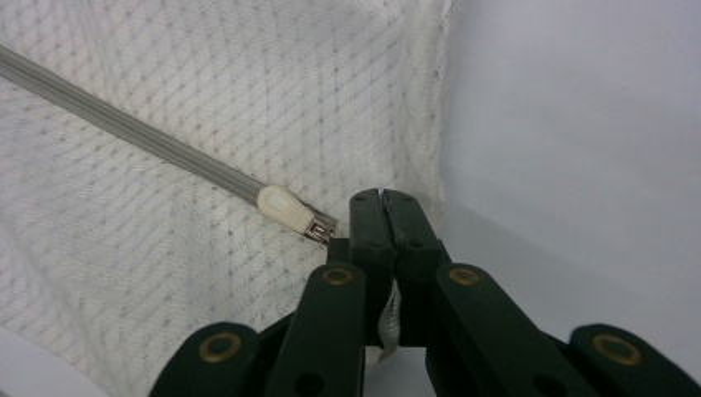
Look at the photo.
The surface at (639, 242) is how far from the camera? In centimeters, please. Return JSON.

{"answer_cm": 12.6}

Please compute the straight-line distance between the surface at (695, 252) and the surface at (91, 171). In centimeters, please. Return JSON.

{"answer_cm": 22.0}

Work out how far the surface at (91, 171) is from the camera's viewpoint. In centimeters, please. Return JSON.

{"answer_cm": 13.4}

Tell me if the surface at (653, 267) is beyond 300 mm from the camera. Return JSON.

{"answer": false}

